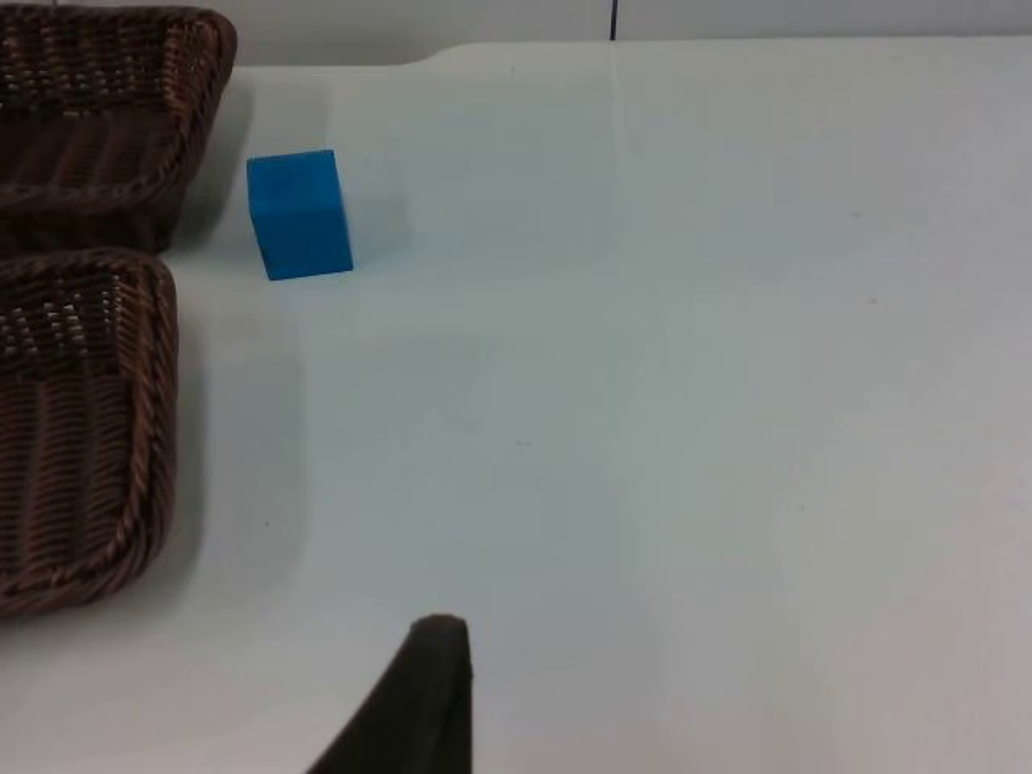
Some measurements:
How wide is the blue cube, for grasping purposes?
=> 5 centimeters
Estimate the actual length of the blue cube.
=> 7 centimeters
